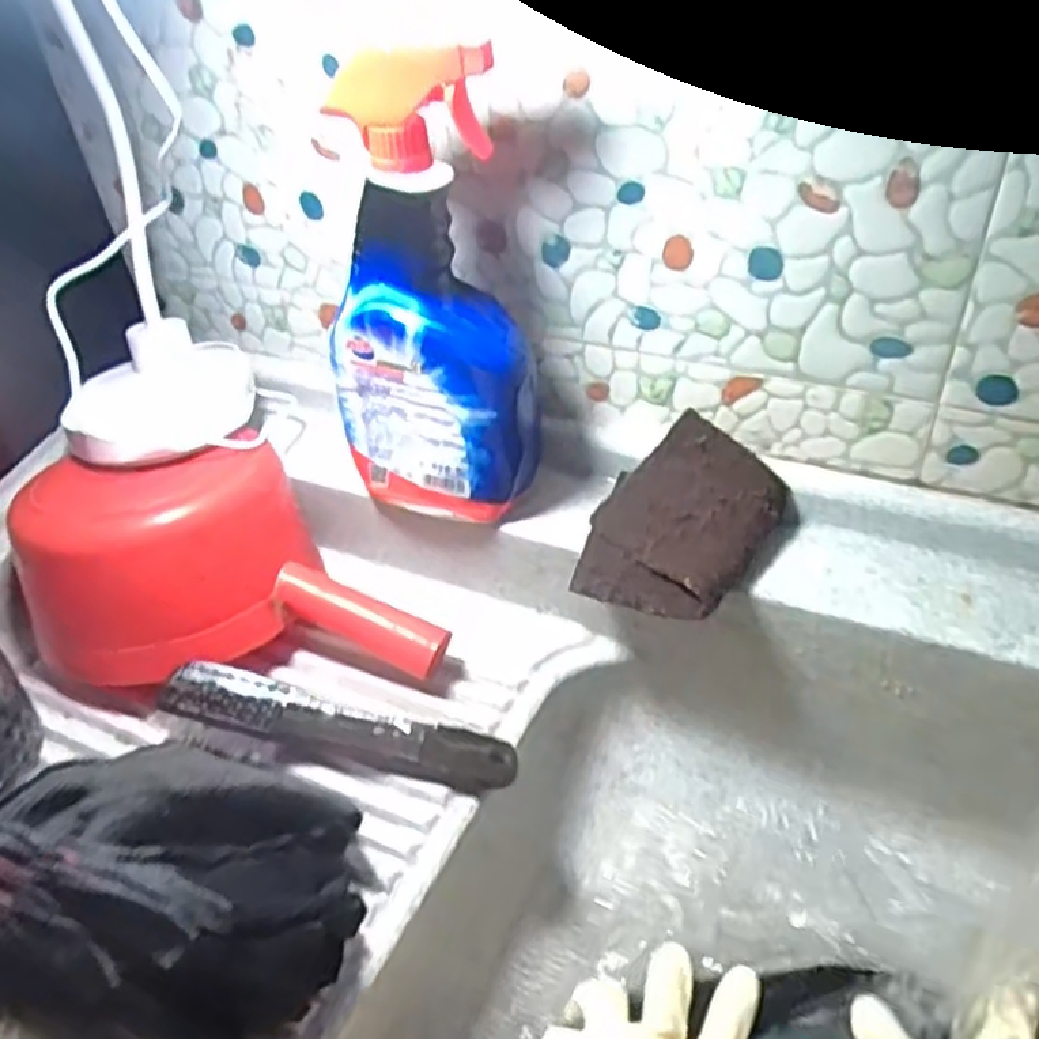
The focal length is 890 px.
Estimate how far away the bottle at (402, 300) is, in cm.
51.9
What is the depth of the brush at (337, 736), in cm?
51.6
